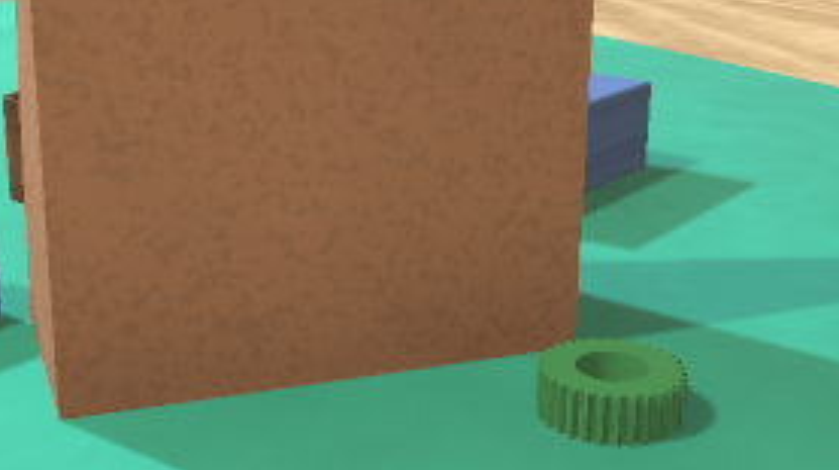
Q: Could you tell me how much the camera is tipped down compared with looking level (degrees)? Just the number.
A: 18
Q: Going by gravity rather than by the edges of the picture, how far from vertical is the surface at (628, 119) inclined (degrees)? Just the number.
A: 0
